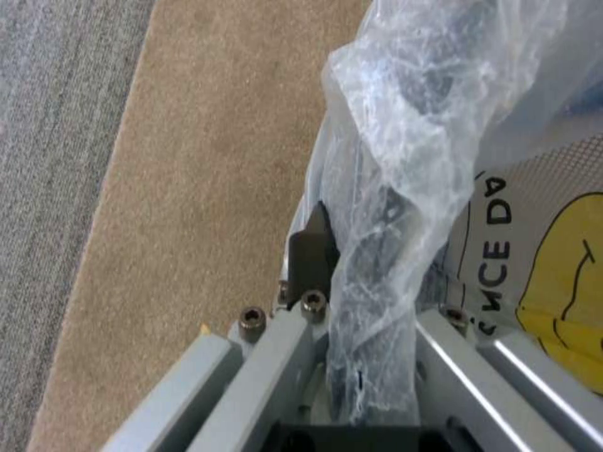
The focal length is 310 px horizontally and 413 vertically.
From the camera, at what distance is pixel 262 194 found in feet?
1.312

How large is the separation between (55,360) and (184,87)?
1.028 feet

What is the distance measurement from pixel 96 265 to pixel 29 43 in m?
0.301

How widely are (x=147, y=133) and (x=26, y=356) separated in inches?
10.44

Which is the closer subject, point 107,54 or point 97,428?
point 97,428

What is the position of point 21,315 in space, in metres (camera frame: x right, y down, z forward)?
(-0.369, 0.086, 0.398)

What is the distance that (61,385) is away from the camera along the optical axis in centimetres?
37.6

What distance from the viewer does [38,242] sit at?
1.350 ft

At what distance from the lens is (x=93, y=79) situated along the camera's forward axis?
17.63 inches

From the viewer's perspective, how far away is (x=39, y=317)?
1.299 ft

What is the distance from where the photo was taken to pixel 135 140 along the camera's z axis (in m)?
0.419

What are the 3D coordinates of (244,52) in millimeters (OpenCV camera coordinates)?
(-80, -188, 435)

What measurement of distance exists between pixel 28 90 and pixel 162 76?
0.210m

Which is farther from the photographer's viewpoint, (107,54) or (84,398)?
(107,54)

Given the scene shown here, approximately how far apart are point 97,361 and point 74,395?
4.1 centimetres

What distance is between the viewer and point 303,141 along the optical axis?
1.351 feet

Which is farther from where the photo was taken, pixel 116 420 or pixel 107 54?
pixel 107 54

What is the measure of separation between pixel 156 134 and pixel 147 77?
0.229ft

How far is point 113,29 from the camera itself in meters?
0.466

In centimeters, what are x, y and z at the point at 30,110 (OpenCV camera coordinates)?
(-39.8, -13.1, 44.5)

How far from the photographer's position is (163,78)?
0.432 m
